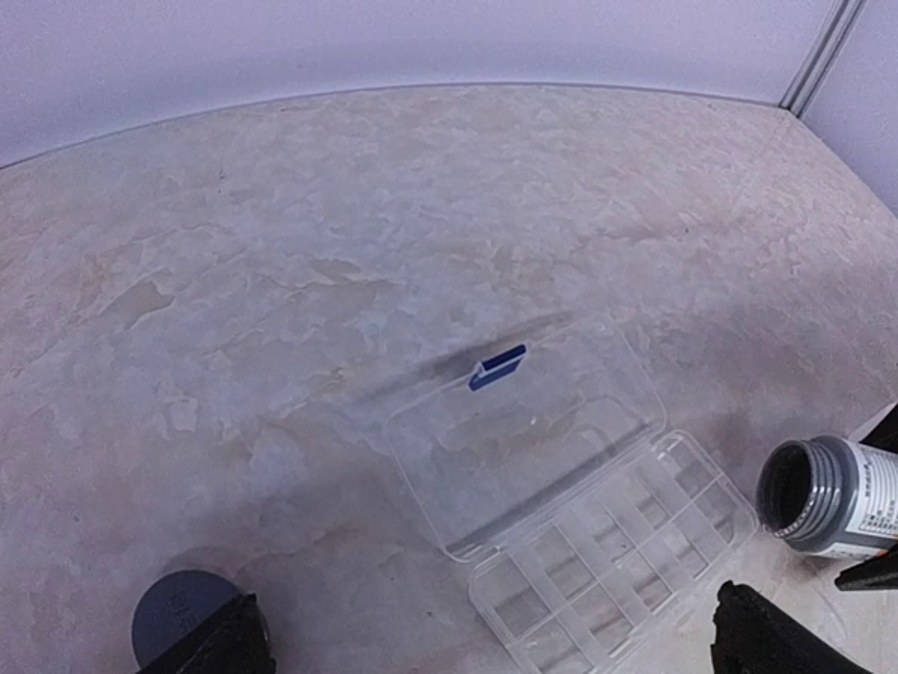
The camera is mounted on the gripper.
> Suppose a robot must pull the bottle at (841, 498), not push it, so it lines up with the image centre. Which side of the bottle at (841, 498) should the gripper hold, right or left?
Options: left | right
left
> Measuring sideways from the container at (591, 516), which edge of the frame, left or right, could a ruler reach only in the longest distance?
Options: left | right
left
> If this photo were cropped to just its left half, would most of the bottle at (841, 498) survive the crop?
Options: yes | no
no
> When the container at (591, 516) is dragged toward the photo's centre, which side of it leads, right or left?
Options: right | left
left
